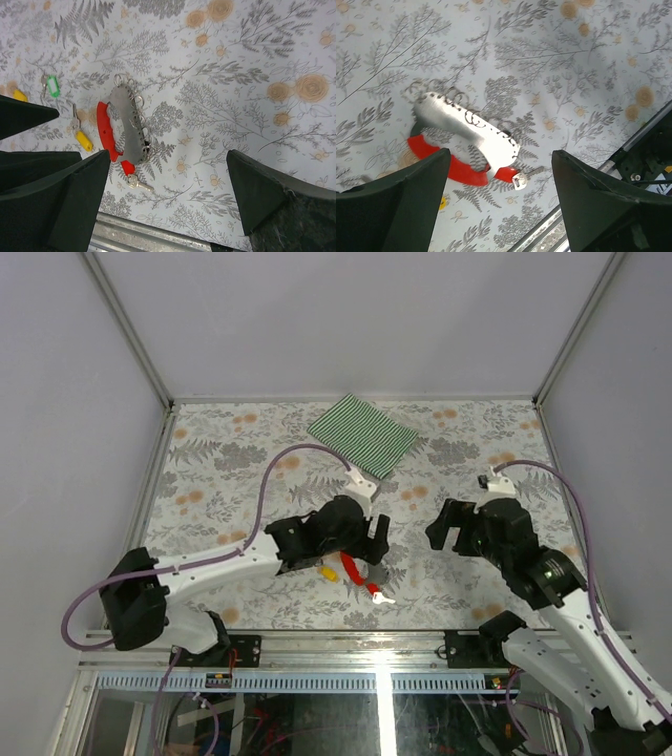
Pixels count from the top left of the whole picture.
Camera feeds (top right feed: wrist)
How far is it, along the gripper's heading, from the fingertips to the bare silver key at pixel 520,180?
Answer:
around 5.1 cm
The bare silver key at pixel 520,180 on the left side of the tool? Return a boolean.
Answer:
false
